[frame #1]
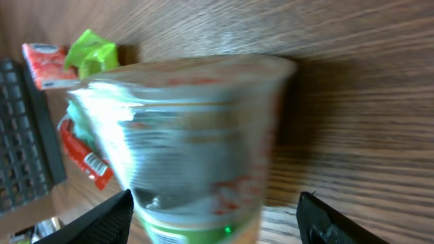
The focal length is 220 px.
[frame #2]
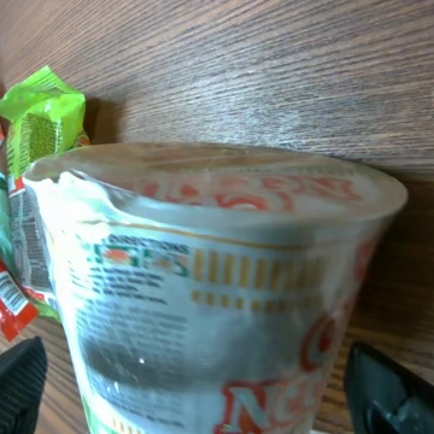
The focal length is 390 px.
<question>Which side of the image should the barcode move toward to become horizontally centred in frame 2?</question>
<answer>right</answer>
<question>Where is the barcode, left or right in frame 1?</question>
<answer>left</answer>
